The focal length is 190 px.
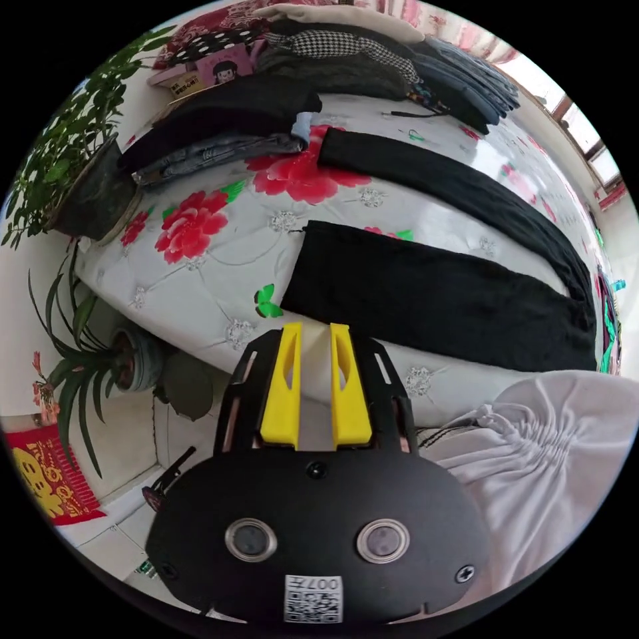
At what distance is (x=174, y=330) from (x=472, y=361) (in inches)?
14.79

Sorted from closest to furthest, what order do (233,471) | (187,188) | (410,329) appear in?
(233,471) < (410,329) < (187,188)

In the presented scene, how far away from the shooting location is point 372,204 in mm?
207

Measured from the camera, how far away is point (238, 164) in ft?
0.723

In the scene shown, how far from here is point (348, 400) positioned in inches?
2.90

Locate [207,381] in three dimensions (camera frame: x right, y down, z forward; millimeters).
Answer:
(-457, 232, 653)

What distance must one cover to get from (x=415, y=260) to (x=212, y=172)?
0.347 m

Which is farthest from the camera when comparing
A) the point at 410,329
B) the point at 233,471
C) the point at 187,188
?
the point at 187,188

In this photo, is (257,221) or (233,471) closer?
(233,471)

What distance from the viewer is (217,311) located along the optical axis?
194 millimetres

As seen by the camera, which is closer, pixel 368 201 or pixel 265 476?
pixel 265 476

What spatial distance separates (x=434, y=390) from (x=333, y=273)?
0.169m

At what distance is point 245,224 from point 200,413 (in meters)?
0.785

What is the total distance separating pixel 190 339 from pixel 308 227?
19.5 centimetres

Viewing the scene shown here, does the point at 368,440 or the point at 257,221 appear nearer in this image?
the point at 368,440

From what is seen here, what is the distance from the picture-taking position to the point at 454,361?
0.590 ft

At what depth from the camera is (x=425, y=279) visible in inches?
7.51

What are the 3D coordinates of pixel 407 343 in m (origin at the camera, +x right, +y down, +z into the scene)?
(0.090, 0.020, 0.183)

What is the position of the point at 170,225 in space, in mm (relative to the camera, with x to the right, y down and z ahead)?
(-238, -154, 214)

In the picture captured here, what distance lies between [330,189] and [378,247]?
0.349 ft

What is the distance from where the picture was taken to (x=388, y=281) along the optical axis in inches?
7.51

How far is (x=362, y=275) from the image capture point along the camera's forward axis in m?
0.192

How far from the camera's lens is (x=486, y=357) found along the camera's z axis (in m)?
0.177
